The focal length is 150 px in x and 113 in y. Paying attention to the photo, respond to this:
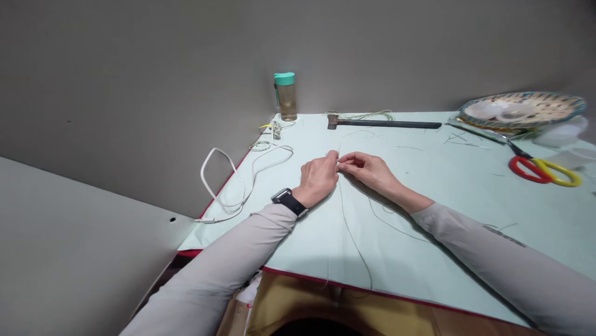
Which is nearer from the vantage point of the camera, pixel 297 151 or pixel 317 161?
pixel 317 161

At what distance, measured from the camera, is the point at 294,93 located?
0.479 meters

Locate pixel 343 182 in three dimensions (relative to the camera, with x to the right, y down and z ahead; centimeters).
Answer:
(11.4, 4.1, 32.0)

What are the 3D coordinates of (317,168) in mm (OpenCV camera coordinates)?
(48, 3, 264)

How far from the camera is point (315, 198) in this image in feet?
0.804

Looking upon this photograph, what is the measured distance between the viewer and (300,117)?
56.6cm

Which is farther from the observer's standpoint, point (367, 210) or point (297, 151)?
point (297, 151)

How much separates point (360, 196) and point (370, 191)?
0.093ft

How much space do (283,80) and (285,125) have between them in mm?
167

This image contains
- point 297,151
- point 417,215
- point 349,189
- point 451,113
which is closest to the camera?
point 417,215

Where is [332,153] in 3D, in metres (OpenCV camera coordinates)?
(0.081, -0.037, 0.285)

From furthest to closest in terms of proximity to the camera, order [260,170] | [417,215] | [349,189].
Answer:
1. [260,170]
2. [349,189]
3. [417,215]

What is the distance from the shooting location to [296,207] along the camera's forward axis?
231mm

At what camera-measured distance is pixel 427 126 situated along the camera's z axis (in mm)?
440

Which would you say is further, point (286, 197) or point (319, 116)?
point (319, 116)

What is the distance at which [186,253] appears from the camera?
0.805 feet

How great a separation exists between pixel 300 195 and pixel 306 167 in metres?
0.076

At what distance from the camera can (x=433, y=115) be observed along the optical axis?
1.610 ft

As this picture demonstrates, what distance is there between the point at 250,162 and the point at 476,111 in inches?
25.34

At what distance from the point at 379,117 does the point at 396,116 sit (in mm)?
56

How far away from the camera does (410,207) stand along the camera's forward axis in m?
0.229

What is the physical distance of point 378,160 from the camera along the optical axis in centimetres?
26.9

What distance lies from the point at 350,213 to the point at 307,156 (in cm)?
20.7
